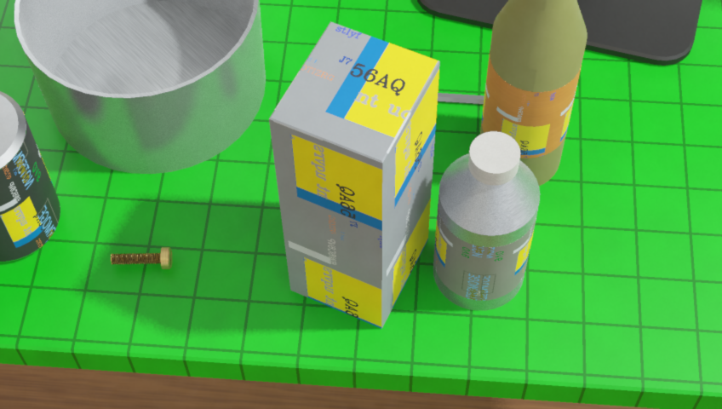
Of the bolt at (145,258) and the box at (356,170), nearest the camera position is the box.
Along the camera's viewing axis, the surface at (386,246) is 0.75 metres out.
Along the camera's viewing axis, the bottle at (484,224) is 0.75 metres out.
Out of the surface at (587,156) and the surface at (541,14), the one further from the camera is the surface at (587,156).
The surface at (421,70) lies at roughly 0.70 metres from the camera.
